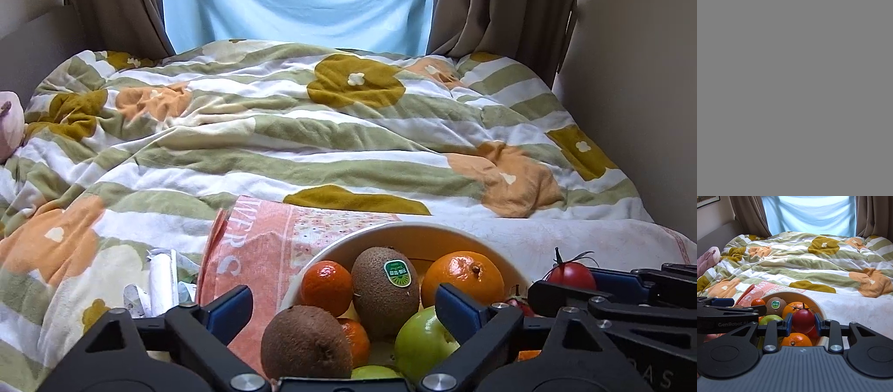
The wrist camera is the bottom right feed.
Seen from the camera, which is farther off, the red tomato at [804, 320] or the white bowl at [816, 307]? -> The white bowl
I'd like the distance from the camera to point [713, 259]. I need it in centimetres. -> ~78.1 centimetres
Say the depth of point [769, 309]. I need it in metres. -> ~0.246 metres
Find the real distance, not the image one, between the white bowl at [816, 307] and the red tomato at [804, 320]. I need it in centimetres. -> ~11.7 centimetres
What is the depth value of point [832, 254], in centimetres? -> ~72.7 centimetres
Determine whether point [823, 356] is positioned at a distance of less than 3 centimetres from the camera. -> No
